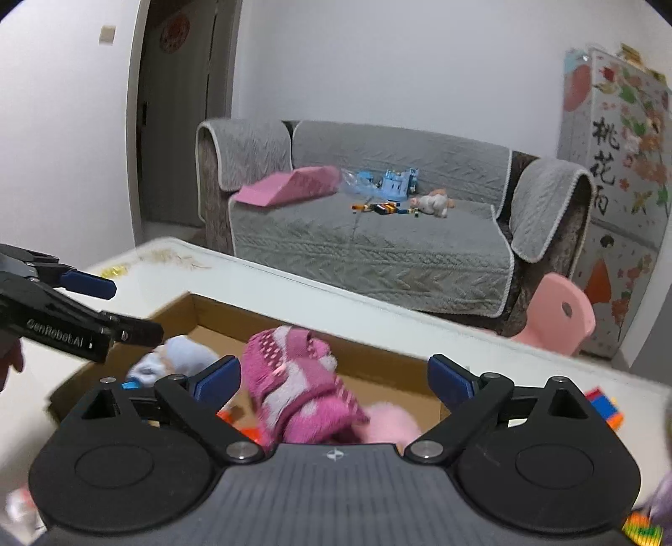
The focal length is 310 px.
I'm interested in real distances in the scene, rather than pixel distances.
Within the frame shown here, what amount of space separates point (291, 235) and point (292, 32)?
142.0 cm

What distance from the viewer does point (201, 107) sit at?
1.781 meters

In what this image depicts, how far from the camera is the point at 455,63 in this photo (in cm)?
122.7

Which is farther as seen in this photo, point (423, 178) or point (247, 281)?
point (423, 178)

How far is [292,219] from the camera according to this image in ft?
3.865

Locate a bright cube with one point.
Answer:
[605,405]

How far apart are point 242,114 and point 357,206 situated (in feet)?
4.216

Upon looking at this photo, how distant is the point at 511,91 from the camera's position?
117.3 cm

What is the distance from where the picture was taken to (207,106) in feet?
5.848

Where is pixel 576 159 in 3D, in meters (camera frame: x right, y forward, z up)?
(0.993, 0.923, 0.530)

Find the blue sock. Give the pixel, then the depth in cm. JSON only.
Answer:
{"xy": [177, 361], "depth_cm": 25.7}

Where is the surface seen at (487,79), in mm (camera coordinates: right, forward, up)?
(782, 1199, 1066)

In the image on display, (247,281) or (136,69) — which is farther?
(136,69)

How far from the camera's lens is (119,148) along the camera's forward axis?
117.6cm

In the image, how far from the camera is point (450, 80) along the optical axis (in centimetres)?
128.3

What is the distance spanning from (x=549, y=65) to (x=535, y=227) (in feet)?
3.520

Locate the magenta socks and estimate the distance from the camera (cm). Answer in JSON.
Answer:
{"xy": [303, 391], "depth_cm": 19.4}

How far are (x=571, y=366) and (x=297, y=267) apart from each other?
1.036 m

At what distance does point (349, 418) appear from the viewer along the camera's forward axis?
0.184 metres

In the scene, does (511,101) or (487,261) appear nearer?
(487,261)
